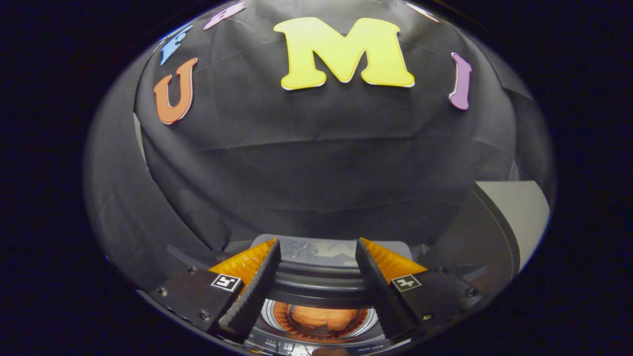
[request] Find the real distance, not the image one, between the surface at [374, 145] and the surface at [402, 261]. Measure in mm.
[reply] 407mm
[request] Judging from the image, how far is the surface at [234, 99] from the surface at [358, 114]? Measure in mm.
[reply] 372mm
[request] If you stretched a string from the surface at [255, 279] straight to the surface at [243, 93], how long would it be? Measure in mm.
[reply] 496mm
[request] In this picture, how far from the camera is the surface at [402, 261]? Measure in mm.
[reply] 96mm
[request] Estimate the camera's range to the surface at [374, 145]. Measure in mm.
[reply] 443mm
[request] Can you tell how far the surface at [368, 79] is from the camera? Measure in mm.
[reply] 323mm
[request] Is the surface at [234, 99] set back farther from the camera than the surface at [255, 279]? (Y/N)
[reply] Y
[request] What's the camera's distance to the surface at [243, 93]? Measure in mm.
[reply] 356mm
